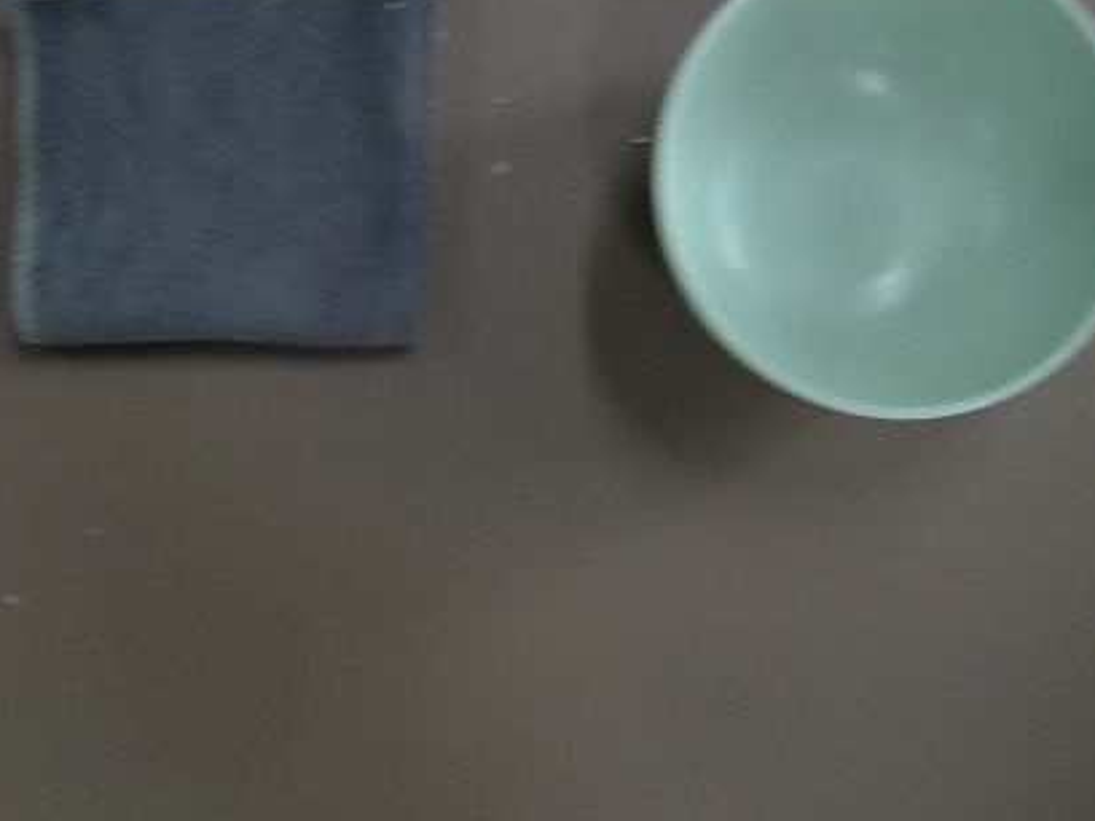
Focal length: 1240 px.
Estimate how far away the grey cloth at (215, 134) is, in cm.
38.3
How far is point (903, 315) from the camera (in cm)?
37.9
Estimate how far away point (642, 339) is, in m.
0.39
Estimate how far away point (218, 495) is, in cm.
38.2
